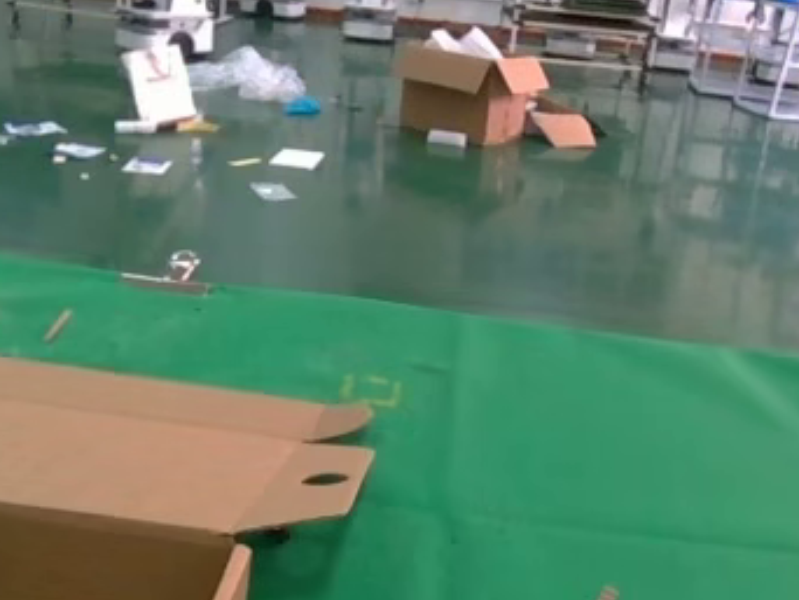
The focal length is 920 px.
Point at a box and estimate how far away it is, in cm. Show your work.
Position in the image: (473, 96)
Edges: (404, 88), (526, 104)
Size in pixels = sqrt((526 - 404)^2 + (104 - 88)^2) = 123 px
True size ≈ 55.6 cm
Depth = focal length * true size / size in pixels = 920 * 55.6 / 123 = 415.9 cm
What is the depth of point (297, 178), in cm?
354.1
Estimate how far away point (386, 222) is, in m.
3.204
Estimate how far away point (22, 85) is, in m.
4.302
